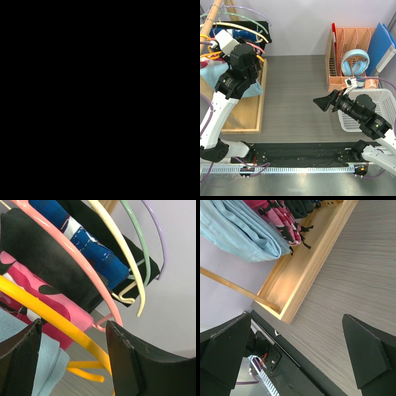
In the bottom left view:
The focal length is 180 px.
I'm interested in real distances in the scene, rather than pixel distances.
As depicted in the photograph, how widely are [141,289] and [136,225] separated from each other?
4.49 inches

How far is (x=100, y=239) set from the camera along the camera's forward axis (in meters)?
0.388

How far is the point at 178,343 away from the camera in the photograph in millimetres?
690

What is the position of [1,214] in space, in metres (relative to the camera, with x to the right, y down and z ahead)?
(-0.165, -0.143, 0.296)

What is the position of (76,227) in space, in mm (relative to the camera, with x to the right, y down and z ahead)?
(-42, -138, 356)

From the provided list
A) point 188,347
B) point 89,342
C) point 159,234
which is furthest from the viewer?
point 188,347

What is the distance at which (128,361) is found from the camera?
91mm

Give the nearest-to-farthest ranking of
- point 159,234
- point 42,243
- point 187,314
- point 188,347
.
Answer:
1. point 42,243
2. point 159,234
3. point 187,314
4. point 188,347

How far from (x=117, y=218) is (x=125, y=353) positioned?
1.617ft

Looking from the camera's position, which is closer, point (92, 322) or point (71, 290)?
point (92, 322)

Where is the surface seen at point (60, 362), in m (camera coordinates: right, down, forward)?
(-0.035, 0.060, 0.163)

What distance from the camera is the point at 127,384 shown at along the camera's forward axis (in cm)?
9.3

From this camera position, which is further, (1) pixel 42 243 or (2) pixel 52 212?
(2) pixel 52 212

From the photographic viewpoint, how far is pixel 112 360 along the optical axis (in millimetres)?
128

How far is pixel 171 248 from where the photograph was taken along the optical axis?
0.512 meters

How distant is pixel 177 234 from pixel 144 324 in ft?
1.130

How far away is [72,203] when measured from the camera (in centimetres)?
37.2

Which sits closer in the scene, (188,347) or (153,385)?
(153,385)

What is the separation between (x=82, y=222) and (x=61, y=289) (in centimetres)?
15.2

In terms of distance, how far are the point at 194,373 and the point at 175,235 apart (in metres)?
0.510

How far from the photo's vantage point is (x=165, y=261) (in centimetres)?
41.1

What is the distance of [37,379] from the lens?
0.153 meters

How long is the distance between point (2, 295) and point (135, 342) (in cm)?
24.3
